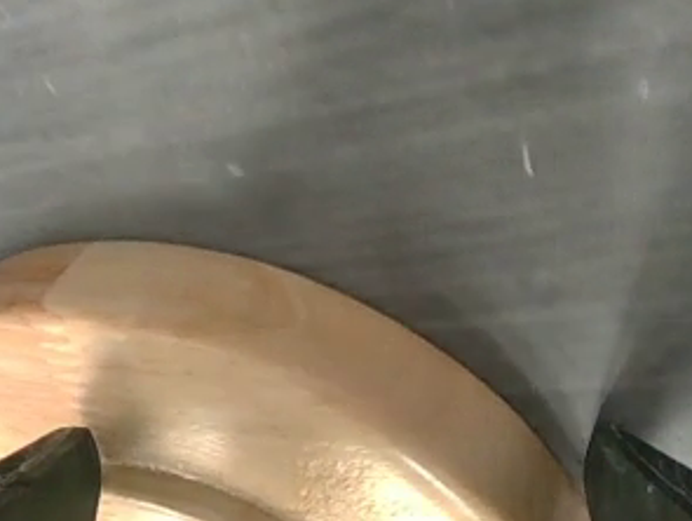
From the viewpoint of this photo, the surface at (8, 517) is 11.0 cm away.
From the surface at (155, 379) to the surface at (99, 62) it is 4.7 cm.
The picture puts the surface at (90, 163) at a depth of 14.7 cm.
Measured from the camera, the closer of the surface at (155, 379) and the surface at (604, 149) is the surface at (604, 149).
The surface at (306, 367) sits 13.4 cm from the camera.
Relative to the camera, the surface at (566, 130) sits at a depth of 12.0 cm.
